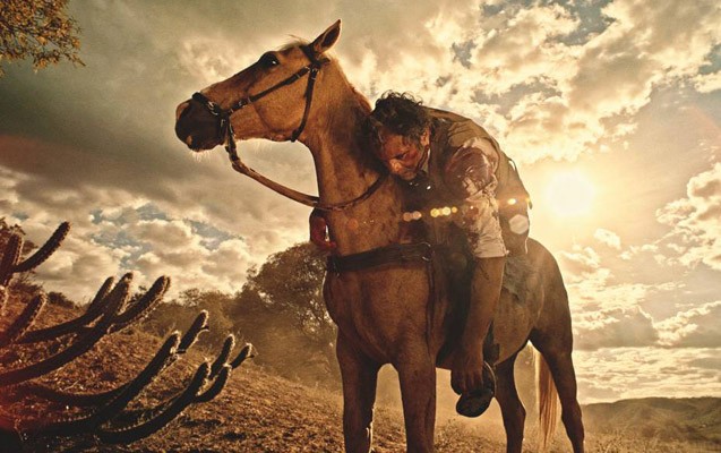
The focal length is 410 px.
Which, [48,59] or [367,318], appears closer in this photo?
[367,318]

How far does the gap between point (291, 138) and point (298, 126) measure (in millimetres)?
110

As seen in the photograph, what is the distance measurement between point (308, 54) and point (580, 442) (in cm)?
514

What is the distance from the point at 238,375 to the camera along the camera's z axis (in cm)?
974

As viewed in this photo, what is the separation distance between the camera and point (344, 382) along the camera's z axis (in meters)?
3.02

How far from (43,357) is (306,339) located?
29823 millimetres

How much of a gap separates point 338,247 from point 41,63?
12006 mm

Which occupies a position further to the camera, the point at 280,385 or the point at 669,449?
the point at 669,449

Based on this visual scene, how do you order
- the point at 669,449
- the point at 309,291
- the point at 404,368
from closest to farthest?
1. the point at 404,368
2. the point at 669,449
3. the point at 309,291

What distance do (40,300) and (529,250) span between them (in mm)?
4589

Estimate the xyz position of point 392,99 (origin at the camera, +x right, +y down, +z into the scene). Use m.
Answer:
(0.22, -0.90, 2.91)

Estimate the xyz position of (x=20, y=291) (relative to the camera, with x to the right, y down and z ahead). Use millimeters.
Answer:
(-7023, 1346, 8492)

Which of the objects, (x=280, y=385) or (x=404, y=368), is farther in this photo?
(x=280, y=385)

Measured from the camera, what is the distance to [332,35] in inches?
122

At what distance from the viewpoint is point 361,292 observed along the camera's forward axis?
2.75 m

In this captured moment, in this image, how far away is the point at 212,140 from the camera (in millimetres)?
2848

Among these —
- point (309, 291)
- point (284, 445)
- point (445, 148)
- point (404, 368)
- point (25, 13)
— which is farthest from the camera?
point (309, 291)

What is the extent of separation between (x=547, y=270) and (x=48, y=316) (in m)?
8.69

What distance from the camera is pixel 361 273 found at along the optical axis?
273 centimetres

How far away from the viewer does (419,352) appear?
2.55 metres

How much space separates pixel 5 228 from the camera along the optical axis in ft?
11.0

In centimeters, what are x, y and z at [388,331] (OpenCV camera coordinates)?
(18, 66, 261)

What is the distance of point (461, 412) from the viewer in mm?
2820
